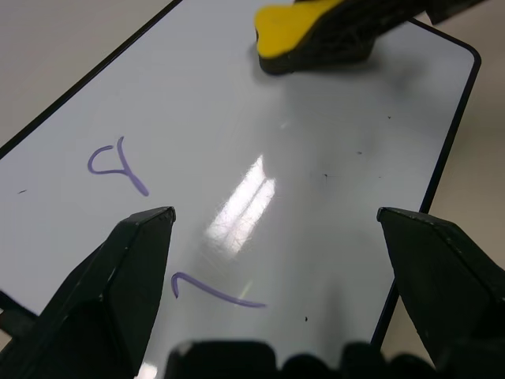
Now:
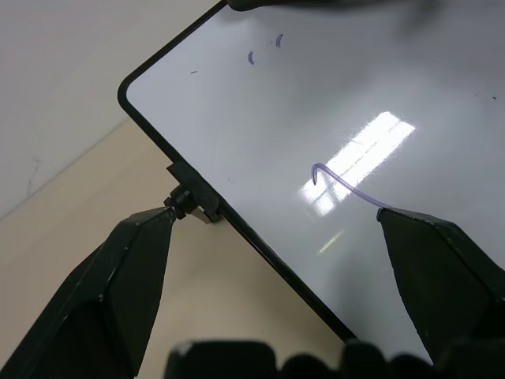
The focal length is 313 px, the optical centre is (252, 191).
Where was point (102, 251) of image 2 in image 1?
on the gripper
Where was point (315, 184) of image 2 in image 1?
[177, 297]
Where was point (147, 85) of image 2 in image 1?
out of view
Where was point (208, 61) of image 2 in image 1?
[42, 176]
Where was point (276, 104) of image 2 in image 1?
[125, 214]
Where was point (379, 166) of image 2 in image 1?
[240, 259]
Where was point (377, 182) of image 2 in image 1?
[241, 278]
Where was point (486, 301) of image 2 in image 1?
on the gripper
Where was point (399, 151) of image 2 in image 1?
[257, 240]
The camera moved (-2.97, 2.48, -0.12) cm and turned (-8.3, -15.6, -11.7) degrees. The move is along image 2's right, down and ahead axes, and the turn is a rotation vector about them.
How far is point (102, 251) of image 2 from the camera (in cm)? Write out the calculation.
Match in image 1: it moves with the camera, so can't triangulate
Depth: about 6.7 cm
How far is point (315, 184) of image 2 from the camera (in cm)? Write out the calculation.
Match in image 1: (177, 297)
Lens distortion: small
Corrected for the turn = (177, 297) rotated by (8.3, 15.6, 11.7) degrees = (250, 238)
Parallax in x = 250 - 315 = -65 px
Pixels from centre = 250 - 252 = -2 px
Depth = (focal length * move right - pixels from centre * move ahead) / parallax = (313 * (-2.97) - (-2) * (-0.12)) / (-65) = (-929.61 - 0.24) / (-65) = -929.85 / (-65) = 14.3 cm
